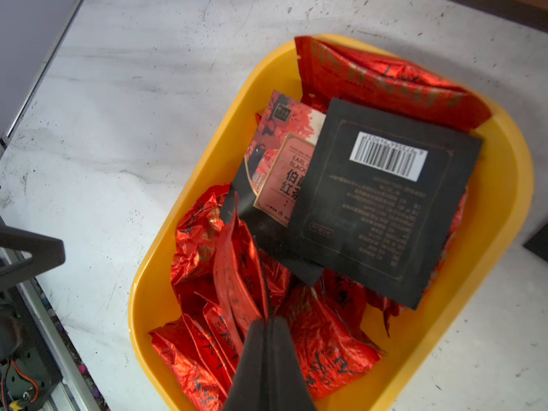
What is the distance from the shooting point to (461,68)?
0.580 ft

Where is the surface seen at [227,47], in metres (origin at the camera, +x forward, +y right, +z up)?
(0.237, -0.049, 0.155)

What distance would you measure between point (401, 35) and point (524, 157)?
0.447 feet

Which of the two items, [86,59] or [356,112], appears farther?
[86,59]

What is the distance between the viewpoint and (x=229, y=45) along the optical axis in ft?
0.78

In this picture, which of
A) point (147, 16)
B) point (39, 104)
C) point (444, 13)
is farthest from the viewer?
point (39, 104)

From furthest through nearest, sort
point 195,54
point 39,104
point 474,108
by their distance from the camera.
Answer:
point 39,104 → point 195,54 → point 474,108

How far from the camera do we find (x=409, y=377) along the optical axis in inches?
4.60

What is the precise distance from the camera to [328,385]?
14.1cm

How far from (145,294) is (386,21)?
28.4 centimetres

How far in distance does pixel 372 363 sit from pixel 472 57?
21.1 cm

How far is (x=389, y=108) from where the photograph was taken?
0.14m

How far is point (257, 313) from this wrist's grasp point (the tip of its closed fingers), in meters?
0.01

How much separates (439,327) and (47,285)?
415 millimetres

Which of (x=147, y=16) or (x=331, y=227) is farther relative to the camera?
(x=147, y=16)

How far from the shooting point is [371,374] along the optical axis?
0.431 ft

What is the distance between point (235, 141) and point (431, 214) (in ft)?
0.41

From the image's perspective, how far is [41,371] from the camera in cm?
26.9

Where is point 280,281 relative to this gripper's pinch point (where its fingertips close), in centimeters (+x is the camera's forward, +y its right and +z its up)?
(5.4, 0.7, 0.3)

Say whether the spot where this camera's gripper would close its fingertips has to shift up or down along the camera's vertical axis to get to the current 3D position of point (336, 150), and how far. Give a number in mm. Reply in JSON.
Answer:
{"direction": "up", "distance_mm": 79}

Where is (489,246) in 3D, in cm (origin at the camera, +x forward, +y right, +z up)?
(11.2, 10.0, -1.8)

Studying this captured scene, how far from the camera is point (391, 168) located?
124 mm

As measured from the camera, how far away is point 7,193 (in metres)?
0.33

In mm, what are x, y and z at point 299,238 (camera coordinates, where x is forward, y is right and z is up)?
(141, 15, -19)

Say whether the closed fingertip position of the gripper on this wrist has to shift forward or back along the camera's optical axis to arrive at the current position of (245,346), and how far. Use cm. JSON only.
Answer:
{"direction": "back", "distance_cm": 1.8}

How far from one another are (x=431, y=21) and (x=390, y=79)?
0.390ft

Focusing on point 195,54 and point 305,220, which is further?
point 195,54
